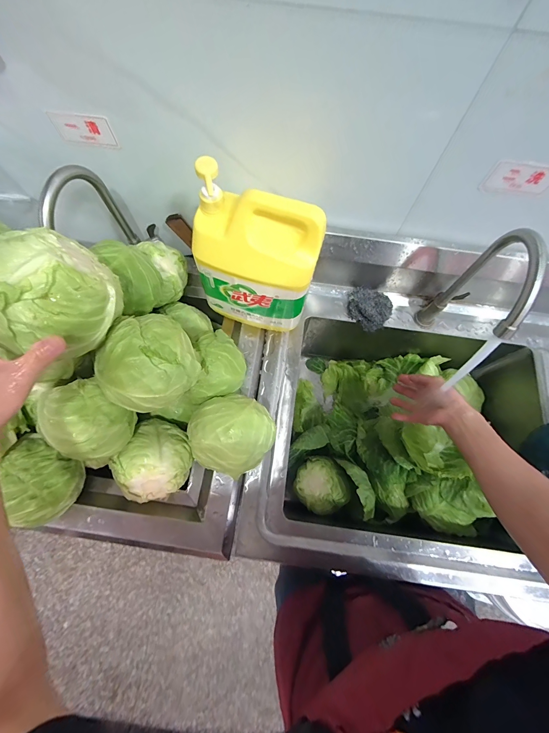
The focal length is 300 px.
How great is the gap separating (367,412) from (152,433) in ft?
1.83

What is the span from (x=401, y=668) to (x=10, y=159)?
863 mm

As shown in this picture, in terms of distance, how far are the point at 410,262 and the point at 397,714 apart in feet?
2.05

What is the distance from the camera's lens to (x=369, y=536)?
53.8 cm

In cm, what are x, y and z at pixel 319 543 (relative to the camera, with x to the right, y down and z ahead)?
(8.0, 31.4, 54.0)

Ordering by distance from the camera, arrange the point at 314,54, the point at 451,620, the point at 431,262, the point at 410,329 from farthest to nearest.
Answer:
the point at 410,329
the point at 431,262
the point at 314,54
the point at 451,620

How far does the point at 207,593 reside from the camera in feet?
3.94

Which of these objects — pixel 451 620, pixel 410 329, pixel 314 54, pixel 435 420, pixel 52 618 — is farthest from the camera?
pixel 52 618

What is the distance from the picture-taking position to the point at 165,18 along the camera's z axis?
0.37 metres

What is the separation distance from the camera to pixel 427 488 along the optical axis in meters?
0.67

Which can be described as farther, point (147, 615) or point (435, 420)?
point (147, 615)

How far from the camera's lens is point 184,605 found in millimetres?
1158

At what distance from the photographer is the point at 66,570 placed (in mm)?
1174

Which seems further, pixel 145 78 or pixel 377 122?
pixel 377 122

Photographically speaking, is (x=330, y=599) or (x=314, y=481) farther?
(x=314, y=481)

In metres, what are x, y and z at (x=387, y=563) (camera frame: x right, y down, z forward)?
(0.196, 0.341, 0.525)

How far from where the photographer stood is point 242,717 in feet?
3.55

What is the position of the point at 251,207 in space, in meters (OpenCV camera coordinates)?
(-0.032, -0.220, 0.422)

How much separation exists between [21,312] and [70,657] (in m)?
1.41

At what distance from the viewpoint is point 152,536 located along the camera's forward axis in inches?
20.68

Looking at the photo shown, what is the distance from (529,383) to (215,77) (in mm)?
806

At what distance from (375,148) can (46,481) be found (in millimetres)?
723

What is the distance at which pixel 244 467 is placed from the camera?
46.7cm
